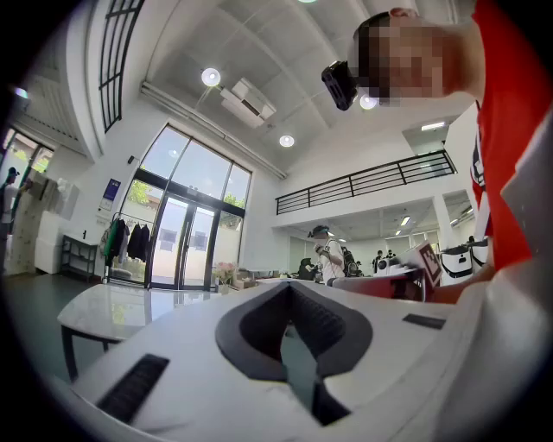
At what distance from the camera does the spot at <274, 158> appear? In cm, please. 518.0 cm.
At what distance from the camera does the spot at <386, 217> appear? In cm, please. 343.6 cm.
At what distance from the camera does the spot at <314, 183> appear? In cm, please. 421.9 cm.
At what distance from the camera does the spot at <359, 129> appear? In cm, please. 345.7 cm.
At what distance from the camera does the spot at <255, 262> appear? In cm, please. 398.1 cm.
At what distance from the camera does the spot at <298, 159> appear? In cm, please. 499.1 cm.
